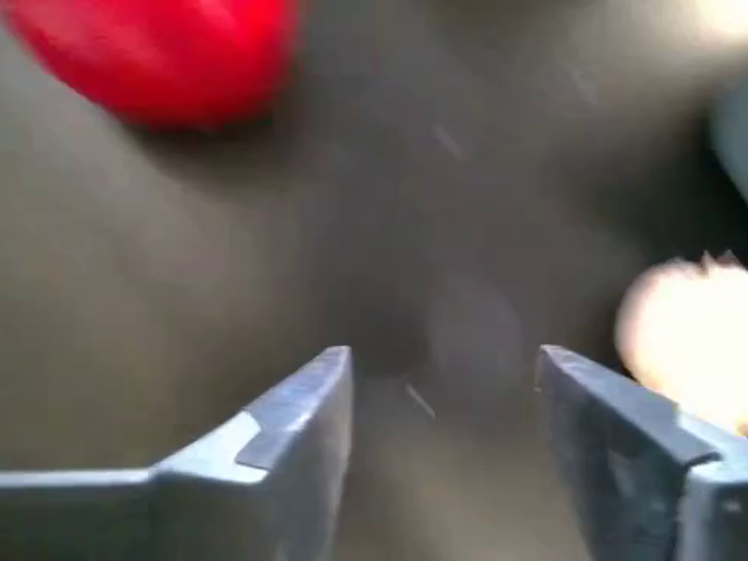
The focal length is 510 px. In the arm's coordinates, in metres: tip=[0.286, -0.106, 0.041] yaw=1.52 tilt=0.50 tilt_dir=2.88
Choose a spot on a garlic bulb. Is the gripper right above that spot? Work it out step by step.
Garlic bulb: pixel (720, 342)
Spot straight below the gripper: (421, 360)
Error right in the picture: about 0.075 m
Error up in the picture: about 0.006 m
Picture right, in the arm's axes = (cos(yaw), sin(yaw)) = (cos(1.52), sin(1.52)) = (0.051, 0.999)
Picture up, in the arm's axes = (-sin(yaw), cos(yaw)) = (-0.999, 0.051)
Move = error right * picture right + error up * picture up = 0.075 * (0.051, 0.999) + 0.006 * (-0.999, 0.051) = (-0.002, 0.075) m
New position = tip + move = (0.286, -0.106) + (-0.002, 0.075) = (0.284, -0.031) m
Distance to move = sqrt((-0.002)^2 + 0.075^2) = 0.075 m
Lined up (within 0.02 m)? 0.075 >= 0.02, so no
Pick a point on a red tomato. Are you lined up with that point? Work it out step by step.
Red tomato: pixel (176, 61)
Spot straight below the gripper: (421, 360)
Error right in the picture: about -0.064 m
Error up in the picture: about 0.068 m
Picture right, in the arm's axes = (cos(yaw), sin(yaw)) = (cos(1.52), sin(1.52)) = (0.051, 0.999)
Picture up, in the arm's axes = (-sin(yaw), cos(yaw)) = (-0.999, 0.051)
Move = error right * picture right + error up * picture up = -0.064 * (0.051, 0.999) + 0.068 * (-0.999, 0.051) = (-0.071, -0.060) m
New position = tip + move = (0.286, -0.106) + (-0.071, -0.060) = (0.215, -0.166) m
Distance to move = sqrt((-0.071)^2 + (-0.060)^2) = 0.093 m
Lined up (within 0.02 m)? 0.093 >= 0.02, so no
